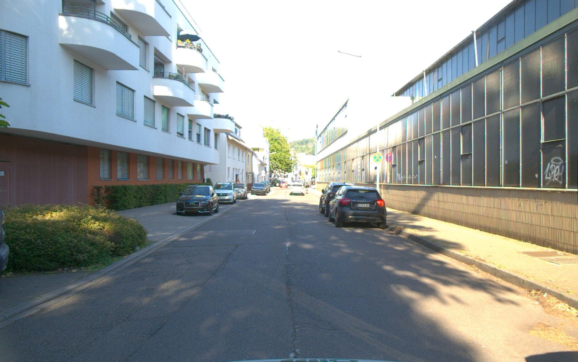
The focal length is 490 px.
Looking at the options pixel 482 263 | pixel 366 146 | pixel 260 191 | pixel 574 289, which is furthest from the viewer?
pixel 260 191

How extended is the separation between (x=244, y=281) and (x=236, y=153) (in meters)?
56.4

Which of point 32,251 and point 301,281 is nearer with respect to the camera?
point 301,281

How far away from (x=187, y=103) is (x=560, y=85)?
24.7 meters

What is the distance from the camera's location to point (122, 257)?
1042 centimetres

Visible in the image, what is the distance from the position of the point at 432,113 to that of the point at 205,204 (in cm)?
1119

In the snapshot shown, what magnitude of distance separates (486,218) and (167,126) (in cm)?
2320

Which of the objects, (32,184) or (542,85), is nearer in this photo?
(542,85)

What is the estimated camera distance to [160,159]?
35.4m

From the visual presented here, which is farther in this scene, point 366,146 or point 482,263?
point 366,146

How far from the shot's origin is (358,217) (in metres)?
17.0

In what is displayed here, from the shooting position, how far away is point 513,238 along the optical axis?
12202mm

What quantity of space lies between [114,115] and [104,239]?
45.6 ft

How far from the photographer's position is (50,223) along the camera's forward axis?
937cm

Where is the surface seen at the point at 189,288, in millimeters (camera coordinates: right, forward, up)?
(-1558, 7266, -1570)

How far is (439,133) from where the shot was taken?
1804 centimetres

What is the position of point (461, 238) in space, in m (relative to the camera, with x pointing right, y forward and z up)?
(4.35, 12.63, -1.49)

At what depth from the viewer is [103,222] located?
10.9 m

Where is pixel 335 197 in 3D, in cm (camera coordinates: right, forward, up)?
(165, 1910, -73)

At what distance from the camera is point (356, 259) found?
32.6ft

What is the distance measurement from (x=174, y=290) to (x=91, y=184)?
18.6 meters

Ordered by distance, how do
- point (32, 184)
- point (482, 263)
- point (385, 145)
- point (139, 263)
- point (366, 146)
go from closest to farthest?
point (482, 263) < point (139, 263) < point (32, 184) < point (385, 145) < point (366, 146)

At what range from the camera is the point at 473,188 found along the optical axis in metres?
14.8
